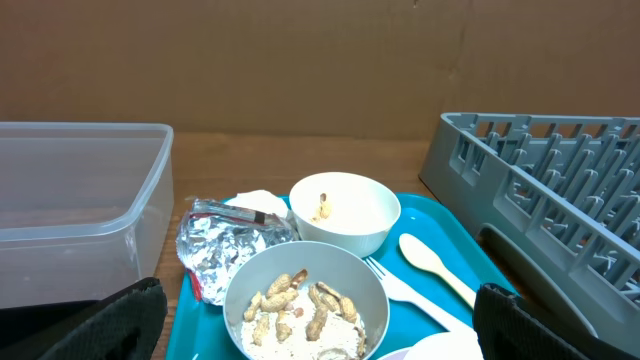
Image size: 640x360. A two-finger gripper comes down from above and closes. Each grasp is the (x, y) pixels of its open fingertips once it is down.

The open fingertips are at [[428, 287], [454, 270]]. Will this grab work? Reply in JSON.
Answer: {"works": true}

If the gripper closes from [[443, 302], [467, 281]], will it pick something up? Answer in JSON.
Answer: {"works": true}

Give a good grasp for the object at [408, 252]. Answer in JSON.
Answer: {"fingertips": [[415, 278], [447, 263]]}

